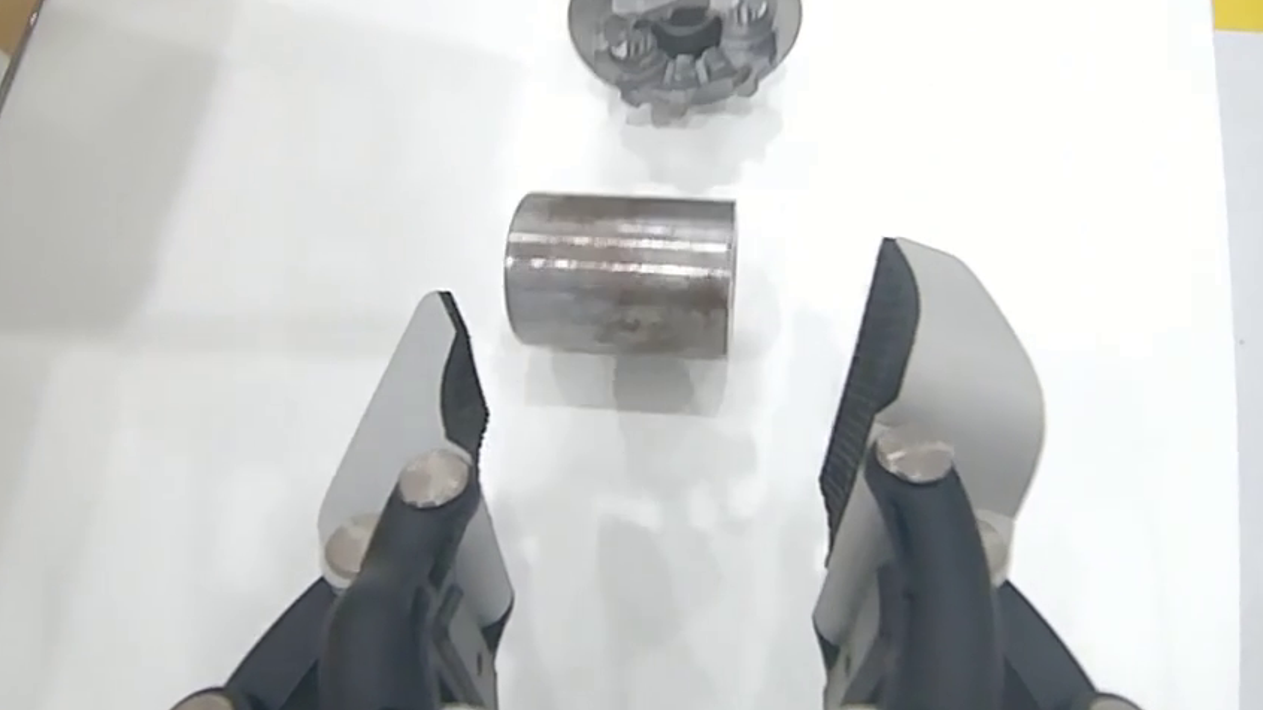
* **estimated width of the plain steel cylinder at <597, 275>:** 4.9 cm
